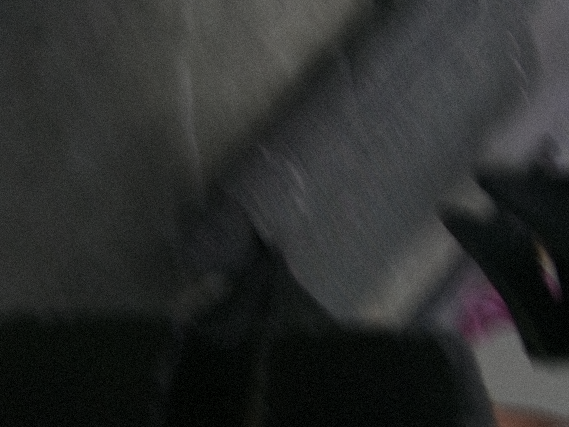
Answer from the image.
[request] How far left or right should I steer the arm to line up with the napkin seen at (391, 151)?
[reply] 66 mm to the right.
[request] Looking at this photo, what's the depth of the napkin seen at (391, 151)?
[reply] About 194 mm.
